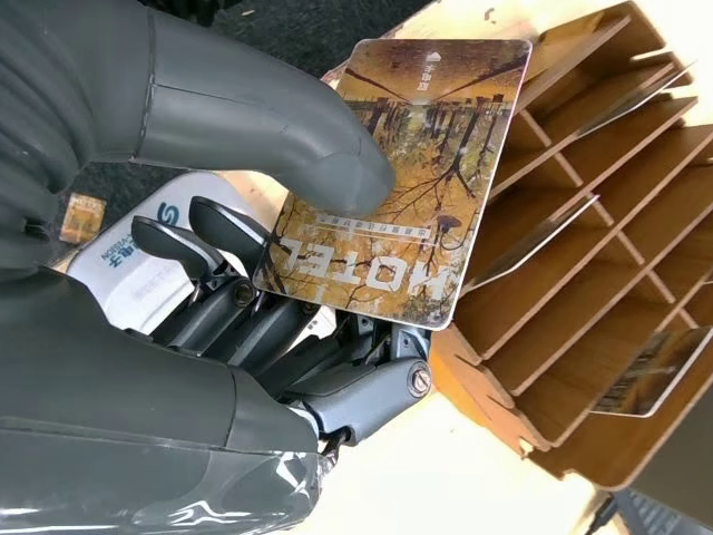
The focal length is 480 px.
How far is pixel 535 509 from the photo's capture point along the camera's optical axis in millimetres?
395

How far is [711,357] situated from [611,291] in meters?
0.060

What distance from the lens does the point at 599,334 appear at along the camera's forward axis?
0.246 metres

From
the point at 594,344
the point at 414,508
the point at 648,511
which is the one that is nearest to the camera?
the point at 594,344

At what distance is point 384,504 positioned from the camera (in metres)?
0.325

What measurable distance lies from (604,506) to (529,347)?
0.309 meters

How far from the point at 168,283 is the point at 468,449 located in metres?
0.254

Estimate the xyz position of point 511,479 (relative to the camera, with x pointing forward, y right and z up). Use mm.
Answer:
(379, 126, -172)

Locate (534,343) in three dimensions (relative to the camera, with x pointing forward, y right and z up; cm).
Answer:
(22.6, 8.6, -3.7)

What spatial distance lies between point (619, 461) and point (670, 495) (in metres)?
0.181

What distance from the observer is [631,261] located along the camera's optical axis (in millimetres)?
237

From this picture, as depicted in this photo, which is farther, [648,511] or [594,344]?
[648,511]

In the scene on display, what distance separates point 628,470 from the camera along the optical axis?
0.205 metres

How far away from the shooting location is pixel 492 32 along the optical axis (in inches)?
12.77

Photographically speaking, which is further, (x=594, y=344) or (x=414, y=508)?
(x=414, y=508)

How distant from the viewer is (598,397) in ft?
0.711

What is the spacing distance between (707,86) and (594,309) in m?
0.323

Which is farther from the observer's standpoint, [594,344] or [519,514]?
[519,514]

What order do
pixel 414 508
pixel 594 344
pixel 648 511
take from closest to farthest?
pixel 594 344, pixel 414 508, pixel 648 511

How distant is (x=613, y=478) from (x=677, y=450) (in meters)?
0.211

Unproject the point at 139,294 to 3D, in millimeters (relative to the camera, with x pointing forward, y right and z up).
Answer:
(206, -90, -11)

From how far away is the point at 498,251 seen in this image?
0.741 ft

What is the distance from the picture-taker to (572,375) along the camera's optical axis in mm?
235
